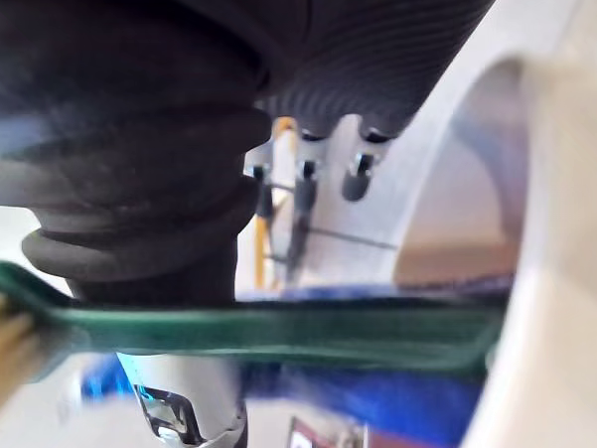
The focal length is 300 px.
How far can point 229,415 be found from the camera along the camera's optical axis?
10.1 cm

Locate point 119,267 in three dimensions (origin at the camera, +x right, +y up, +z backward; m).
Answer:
(-0.035, -0.009, -0.057)

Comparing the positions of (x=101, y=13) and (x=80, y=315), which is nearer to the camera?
(x=101, y=13)

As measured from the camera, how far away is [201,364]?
8.7 cm

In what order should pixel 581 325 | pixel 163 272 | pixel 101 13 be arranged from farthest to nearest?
pixel 581 325
pixel 163 272
pixel 101 13

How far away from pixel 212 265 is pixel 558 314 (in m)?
0.10

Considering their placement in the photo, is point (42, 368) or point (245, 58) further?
point (42, 368)

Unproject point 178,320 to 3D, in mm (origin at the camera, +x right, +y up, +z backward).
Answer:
(-28, -23, -68)

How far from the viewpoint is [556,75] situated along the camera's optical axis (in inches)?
5.83

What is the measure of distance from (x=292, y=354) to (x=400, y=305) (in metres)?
0.03

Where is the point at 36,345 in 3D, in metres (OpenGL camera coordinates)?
(-0.074, -0.034, -0.080)

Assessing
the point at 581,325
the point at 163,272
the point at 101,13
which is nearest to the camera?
the point at 101,13

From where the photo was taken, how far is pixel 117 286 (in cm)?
6.6

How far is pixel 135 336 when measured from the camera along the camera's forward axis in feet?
0.23

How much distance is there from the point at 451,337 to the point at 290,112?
7.6cm

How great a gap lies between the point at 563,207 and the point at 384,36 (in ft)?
0.29

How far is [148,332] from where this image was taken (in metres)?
0.07

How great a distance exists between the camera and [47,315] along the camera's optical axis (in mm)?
76

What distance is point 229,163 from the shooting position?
5.6 centimetres

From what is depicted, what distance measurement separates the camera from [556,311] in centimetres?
9.2

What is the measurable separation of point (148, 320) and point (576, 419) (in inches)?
5.24

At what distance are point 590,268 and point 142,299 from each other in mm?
129

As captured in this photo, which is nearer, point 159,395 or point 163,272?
point 163,272
